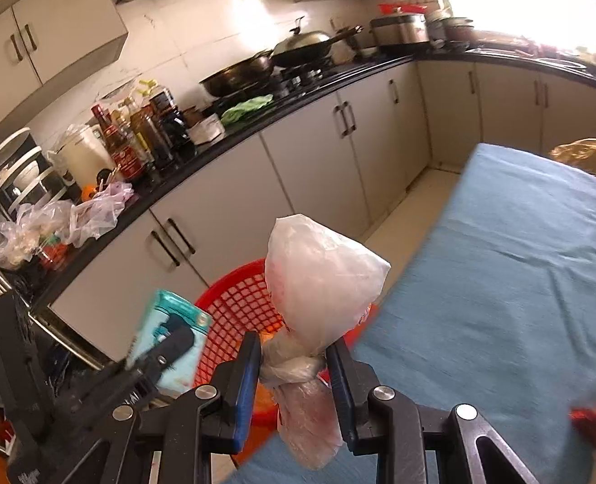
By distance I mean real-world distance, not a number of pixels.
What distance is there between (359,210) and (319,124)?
1.508ft

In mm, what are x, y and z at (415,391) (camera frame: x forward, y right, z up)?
(175, 91, -111)

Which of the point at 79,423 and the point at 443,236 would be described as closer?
the point at 79,423

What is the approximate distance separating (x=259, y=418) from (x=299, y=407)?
0.13 metres

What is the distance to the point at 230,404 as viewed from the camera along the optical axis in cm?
6.6

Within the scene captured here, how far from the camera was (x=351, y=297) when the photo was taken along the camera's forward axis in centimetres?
9.4

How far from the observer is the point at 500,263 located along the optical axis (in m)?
0.23

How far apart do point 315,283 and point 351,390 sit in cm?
3.8

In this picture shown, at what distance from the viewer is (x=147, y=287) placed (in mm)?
684

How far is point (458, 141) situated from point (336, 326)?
173.9 centimetres

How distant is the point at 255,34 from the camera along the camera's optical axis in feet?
3.82

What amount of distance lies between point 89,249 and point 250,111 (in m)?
0.64

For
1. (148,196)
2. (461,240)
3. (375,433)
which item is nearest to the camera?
(375,433)

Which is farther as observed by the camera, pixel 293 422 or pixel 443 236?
pixel 443 236

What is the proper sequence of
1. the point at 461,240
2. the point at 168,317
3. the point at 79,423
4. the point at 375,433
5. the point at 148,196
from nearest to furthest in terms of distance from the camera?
1. the point at 375,433
2. the point at 79,423
3. the point at 168,317
4. the point at 461,240
5. the point at 148,196

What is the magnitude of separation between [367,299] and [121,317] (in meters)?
0.78

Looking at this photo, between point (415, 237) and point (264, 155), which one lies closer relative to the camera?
point (264, 155)

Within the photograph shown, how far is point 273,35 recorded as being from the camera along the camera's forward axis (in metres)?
1.23

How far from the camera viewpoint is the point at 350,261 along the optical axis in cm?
9.7

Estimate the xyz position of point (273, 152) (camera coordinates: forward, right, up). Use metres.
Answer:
(0.846, -0.074, 0.283)

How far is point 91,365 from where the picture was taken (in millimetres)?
604

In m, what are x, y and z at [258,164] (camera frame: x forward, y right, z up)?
(0.822, -0.120, 0.238)

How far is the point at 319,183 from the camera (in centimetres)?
102.5
